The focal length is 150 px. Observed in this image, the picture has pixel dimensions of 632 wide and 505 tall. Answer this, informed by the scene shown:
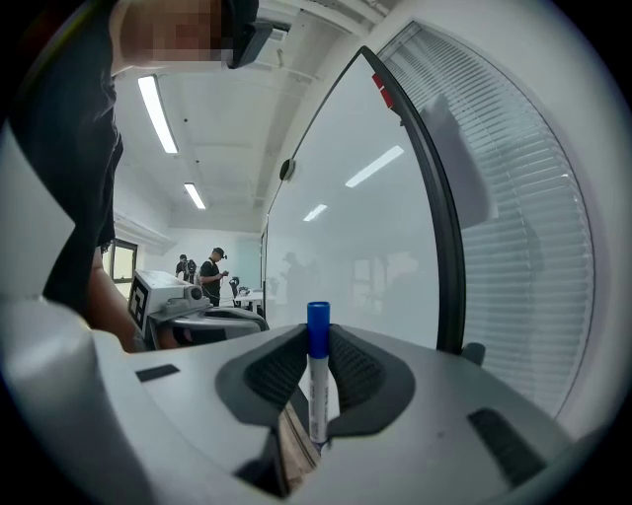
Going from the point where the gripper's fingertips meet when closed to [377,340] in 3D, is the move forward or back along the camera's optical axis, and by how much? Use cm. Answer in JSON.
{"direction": "back", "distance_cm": 3.3}

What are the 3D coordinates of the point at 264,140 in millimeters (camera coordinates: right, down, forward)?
(-904, -1915, 2107)

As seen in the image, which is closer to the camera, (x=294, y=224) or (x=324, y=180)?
(x=324, y=180)

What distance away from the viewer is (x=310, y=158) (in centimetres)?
41.2

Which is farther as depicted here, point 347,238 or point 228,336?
point 347,238

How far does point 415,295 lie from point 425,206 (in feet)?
0.293

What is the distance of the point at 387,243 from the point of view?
17.0 cm

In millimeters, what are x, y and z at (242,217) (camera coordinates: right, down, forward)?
(-2376, -1123, 4380)

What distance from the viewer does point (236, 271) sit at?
4.033 meters

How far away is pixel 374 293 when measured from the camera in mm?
185

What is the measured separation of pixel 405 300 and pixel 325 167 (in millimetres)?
324

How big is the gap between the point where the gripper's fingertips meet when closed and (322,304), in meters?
0.018

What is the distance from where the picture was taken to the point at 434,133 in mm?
108

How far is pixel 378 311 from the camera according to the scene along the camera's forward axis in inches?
6.92

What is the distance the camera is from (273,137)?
2.158 m

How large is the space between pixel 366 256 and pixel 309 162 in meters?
0.371

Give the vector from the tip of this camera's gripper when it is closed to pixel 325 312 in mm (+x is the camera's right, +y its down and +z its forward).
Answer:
(13, -7, 4)

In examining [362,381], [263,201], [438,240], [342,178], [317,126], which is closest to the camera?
[362,381]

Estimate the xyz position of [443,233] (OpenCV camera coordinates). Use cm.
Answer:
(10.8, -1.7, 10.4)

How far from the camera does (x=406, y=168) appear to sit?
14.1 cm

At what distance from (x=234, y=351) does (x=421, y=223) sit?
0.176 meters

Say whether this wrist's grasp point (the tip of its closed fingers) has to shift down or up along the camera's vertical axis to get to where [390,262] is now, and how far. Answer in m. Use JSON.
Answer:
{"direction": "up", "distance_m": 0.041}

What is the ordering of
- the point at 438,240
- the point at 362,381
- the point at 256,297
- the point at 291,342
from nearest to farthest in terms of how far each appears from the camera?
the point at 362,381, the point at 291,342, the point at 438,240, the point at 256,297

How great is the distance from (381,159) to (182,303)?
326 mm

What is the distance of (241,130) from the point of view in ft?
6.274

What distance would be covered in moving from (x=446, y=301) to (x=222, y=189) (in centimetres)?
452.5
